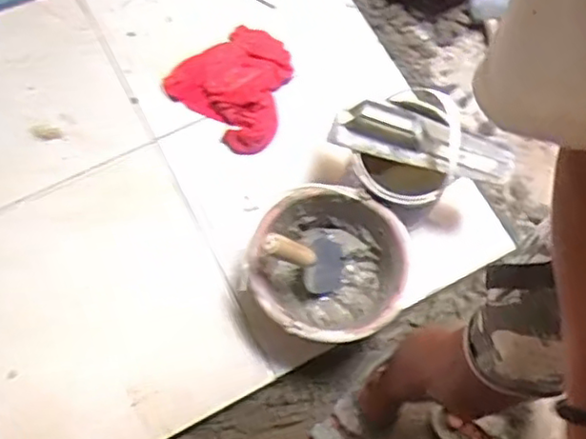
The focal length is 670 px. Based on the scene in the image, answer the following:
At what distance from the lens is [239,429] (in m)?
1.16

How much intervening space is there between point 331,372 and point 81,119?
70.4cm

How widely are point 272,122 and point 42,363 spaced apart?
2.016ft

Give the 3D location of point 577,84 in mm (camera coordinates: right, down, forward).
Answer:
(143, -68, 334)

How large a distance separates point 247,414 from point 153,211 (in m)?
0.44

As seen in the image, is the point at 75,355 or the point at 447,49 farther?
the point at 447,49

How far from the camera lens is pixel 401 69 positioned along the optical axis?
4.584 feet

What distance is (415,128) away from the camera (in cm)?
106.5

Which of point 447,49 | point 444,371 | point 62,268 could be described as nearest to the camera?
point 444,371

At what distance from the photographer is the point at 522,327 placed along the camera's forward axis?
23.38 inches

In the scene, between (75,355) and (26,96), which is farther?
(26,96)

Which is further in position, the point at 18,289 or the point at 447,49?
the point at 447,49

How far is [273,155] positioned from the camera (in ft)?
4.41

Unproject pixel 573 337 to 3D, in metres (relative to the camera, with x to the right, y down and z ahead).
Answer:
(0.180, 0.076, 0.431)

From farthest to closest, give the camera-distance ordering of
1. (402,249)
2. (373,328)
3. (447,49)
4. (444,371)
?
(447,49) > (402,249) > (373,328) > (444,371)

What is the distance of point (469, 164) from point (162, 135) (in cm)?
60.3

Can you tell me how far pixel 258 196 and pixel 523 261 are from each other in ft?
2.69

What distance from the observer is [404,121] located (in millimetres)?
1058

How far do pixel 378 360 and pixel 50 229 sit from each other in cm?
65.7

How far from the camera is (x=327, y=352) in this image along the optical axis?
45.38 inches

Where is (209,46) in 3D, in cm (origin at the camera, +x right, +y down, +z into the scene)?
(-17.3, -35.7, 136.8)

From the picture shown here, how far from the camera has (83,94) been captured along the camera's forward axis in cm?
138.4

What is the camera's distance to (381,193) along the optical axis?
1.08 meters
